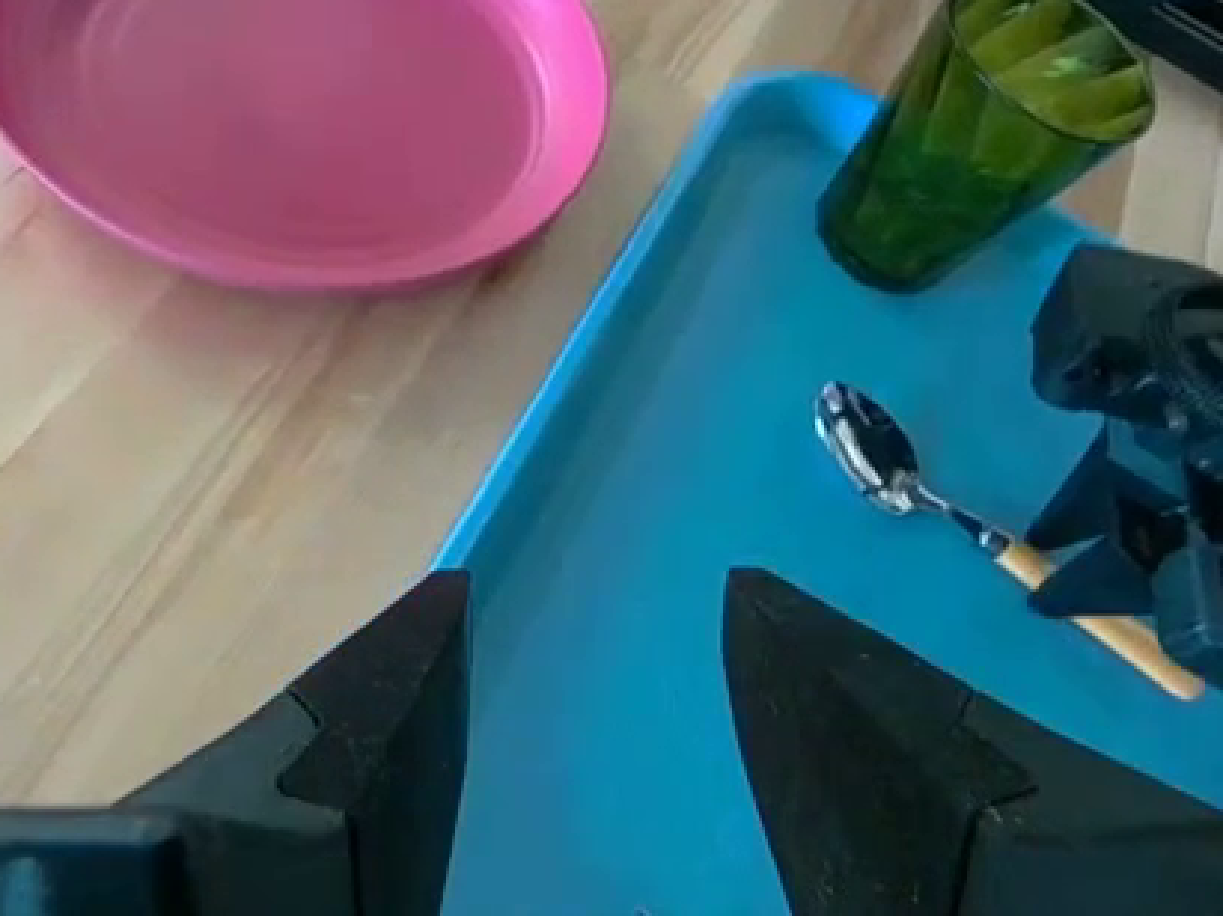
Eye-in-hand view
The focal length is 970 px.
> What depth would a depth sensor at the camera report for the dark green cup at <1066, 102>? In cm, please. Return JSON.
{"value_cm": 38.1}
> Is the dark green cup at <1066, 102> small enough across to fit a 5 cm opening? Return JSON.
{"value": false}
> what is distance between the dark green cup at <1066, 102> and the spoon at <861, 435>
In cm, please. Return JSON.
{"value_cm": 15.6}
